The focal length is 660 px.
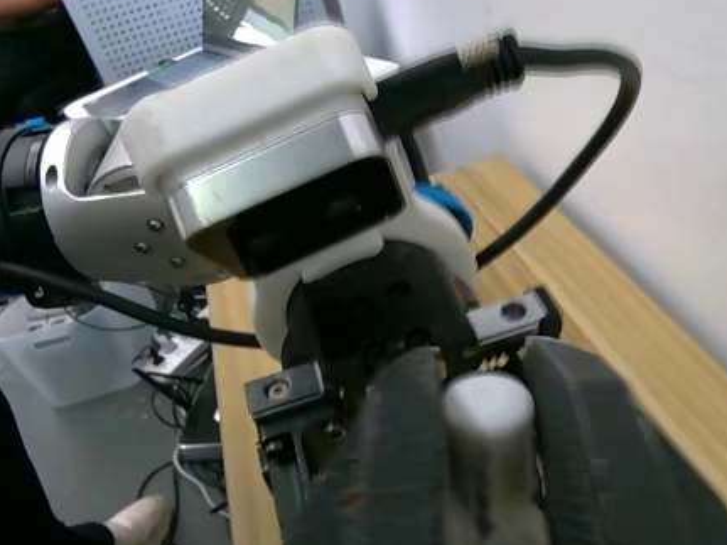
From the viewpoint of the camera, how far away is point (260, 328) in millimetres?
177

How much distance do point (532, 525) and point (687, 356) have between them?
1.089ft

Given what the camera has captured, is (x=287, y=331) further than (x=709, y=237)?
No

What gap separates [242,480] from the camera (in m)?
0.369

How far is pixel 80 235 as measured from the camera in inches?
8.80

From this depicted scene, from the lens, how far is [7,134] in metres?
0.245

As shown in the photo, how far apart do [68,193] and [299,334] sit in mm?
105

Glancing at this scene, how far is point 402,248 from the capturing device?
16.1 centimetres

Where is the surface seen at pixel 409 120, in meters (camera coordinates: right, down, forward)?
(0.009, -0.029, 0.129)

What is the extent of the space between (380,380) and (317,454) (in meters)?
0.066

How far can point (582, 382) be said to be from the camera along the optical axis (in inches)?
3.13

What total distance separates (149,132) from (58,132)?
0.453 ft

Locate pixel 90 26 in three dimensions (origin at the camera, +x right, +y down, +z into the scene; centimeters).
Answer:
(-50.0, -45.2, 127.8)

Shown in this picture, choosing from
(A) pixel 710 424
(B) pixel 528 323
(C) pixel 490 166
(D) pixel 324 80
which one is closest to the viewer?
(D) pixel 324 80

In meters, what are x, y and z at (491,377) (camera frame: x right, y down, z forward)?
(0.018, 0.015, 0.091)

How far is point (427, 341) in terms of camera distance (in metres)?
0.149

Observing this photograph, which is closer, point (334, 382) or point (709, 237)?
point (334, 382)

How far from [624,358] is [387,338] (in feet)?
0.934

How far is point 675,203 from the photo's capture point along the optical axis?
0.415 m

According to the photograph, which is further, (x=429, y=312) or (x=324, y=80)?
(x=429, y=312)

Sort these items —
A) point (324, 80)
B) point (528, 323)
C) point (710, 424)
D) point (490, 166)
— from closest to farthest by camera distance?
point (324, 80) < point (528, 323) < point (710, 424) < point (490, 166)

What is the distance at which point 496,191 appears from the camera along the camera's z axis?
590mm

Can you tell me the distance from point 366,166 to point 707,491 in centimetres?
7.6
